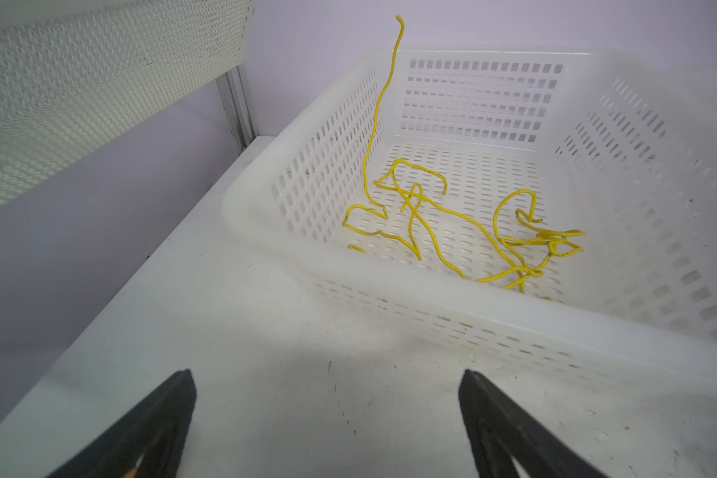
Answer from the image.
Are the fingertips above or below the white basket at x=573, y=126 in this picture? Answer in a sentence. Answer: The fingertips appear below the white basket at x=573, y=126 in the picture.
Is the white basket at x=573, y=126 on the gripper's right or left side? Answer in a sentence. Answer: The answer is right.
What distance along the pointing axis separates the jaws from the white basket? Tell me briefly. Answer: 23.8 centimetres in the pointing direction.
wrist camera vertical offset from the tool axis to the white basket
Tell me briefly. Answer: Looks like 5.6 centimetres up.
